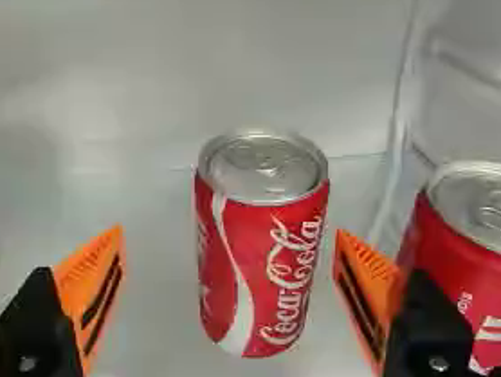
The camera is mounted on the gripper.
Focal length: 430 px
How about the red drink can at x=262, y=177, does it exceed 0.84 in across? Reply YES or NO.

YES.

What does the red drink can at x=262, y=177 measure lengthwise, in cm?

I'd guess 11.2 cm.

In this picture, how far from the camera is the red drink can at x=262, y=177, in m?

Its depth is about 0.179 m.

